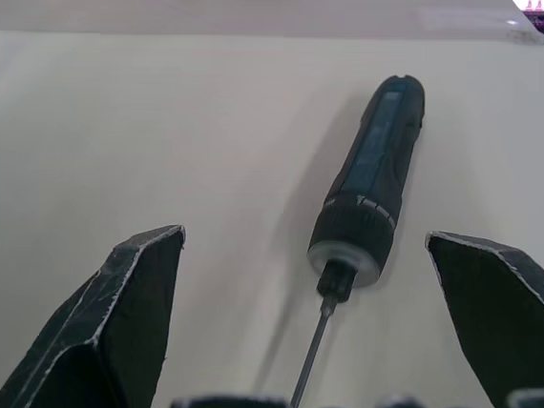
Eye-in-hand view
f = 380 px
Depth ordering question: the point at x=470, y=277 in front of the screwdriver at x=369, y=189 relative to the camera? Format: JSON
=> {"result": true}
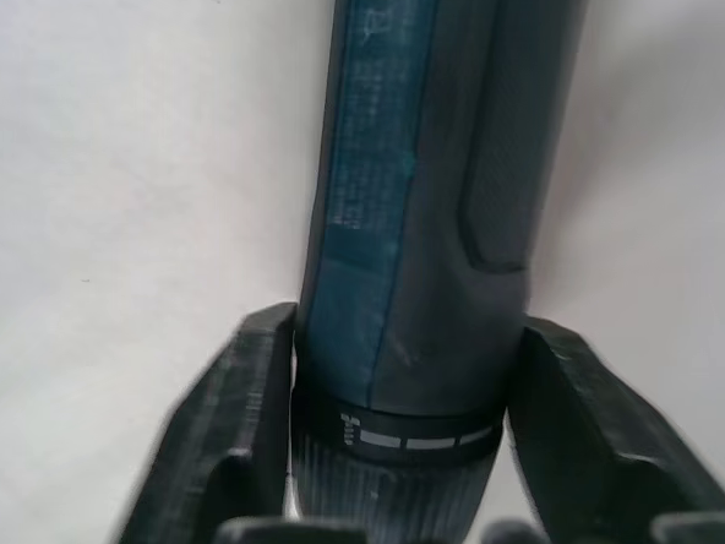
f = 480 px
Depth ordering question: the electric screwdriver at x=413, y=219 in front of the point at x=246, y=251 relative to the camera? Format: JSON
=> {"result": true}
